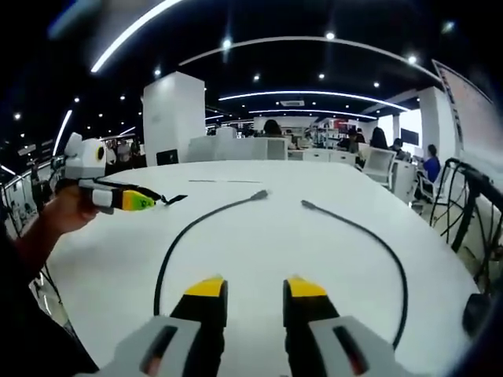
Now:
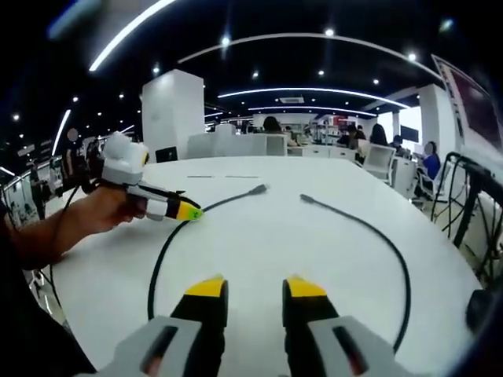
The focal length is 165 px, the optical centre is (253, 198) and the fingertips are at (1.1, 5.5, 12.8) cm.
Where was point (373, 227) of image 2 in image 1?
[373, 233]
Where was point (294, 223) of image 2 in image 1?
[295, 229]
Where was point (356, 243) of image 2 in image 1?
[356, 249]
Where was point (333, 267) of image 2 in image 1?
[334, 272]
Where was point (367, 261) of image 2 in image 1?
[366, 266]
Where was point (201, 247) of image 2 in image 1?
[205, 252]
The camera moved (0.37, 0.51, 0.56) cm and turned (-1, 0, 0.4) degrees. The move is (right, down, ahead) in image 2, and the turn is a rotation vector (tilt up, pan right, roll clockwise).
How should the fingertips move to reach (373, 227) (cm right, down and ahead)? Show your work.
Same point in image 1: (373, 233)
Lens distortion: too large to triangulate
Depth by eye: about 20.5 cm
Right of the camera: about 18.7 cm
Down from the camera: about 4.5 cm
Offset = (right, down, depth) - fingertips = (18.7, 4.5, 20.5) - (1.1, 5.5, 12.8) = (17.6, -1.0, 7.7) cm
Between the fingers? no
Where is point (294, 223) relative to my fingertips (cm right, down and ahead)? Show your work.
Same point in image 1: (295, 229)
Lens distortion: small
Corrected for the turn = (295, 229) rotated by (1, 0, -0.4) degrees = (295, 226)
Disparity in y = 226 - 223 = 3 px, too small to triangulate
Depth by eye: about 24.8 cm
Right of the camera: about 6.3 cm
Down from the camera: about 3.9 cm
Offset = (right, down, depth) - fingertips = (6.3, 3.9, 24.8) - (1.1, 5.5, 12.8) = (5.2, -1.6, 12.0) cm
Between the fingers? no
